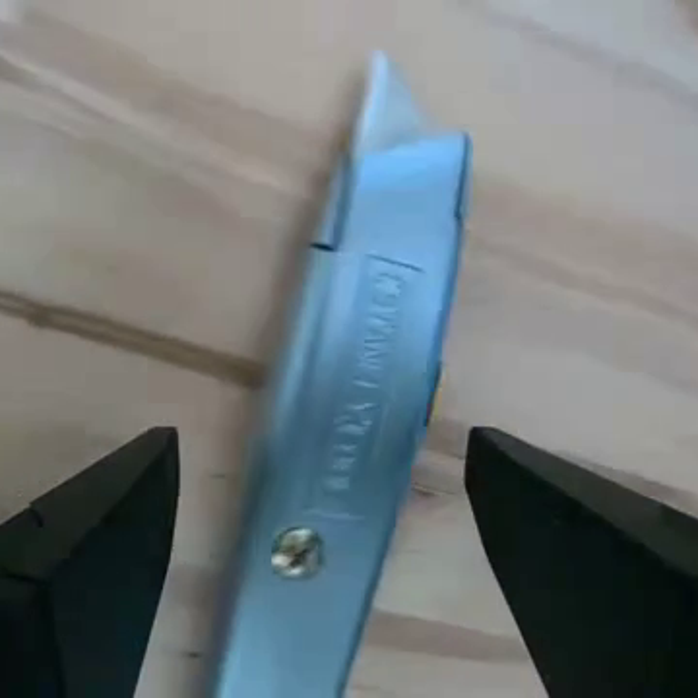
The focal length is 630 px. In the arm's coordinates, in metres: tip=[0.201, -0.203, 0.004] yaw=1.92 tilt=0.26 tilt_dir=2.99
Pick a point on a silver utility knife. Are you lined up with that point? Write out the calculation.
Silver utility knife: pixel (351, 396)
Going straight down, the gripper lands at: (329, 454)
Offset right in the image ≈ 0.002 m
Offset up in the image ≈ 0.012 m
Image right, in the arm's axes = (cos(yaw), sin(yaw)) = (cos(1.92), sin(1.92)) = (-0.342, 0.940)
Image up, in the arm's axes = (-sin(yaw), cos(yaw)) = (-0.940, -0.342)
Move = offset right * image right + offset up * image up = 0.002 * (-0.342, 0.940) + 0.012 * (-0.940, -0.342) = (-0.012, -0.002) m
New position = tip + move = (0.201, -0.203) + (-0.012, -0.002) = (0.189, -0.205) m
Length of the move = sqrt((-0.012)^2 + (-0.002)^2) = 0.012 m
Lined up (within 0.02 m)? 0.012 < 0.02, so yes
